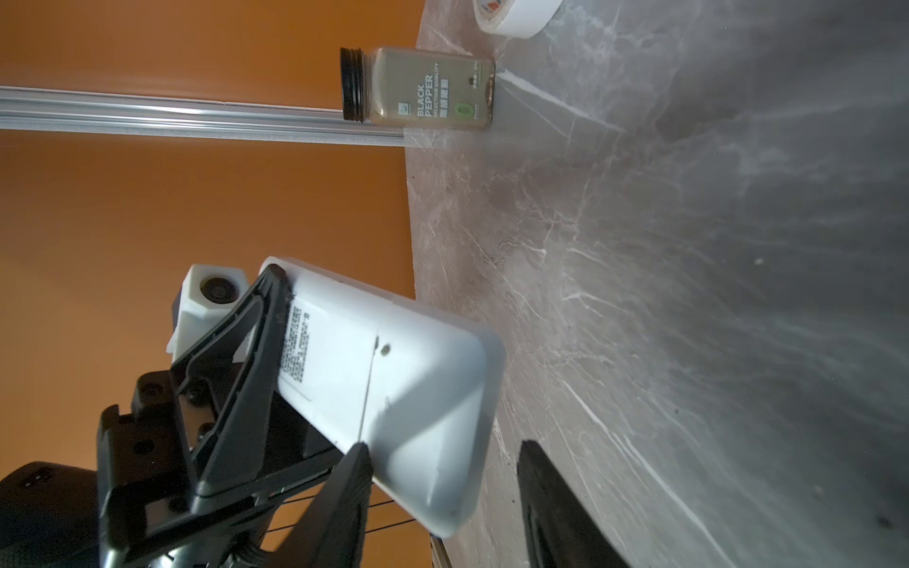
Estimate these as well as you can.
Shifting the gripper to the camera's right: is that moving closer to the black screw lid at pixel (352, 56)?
no
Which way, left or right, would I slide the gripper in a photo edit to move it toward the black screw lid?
left
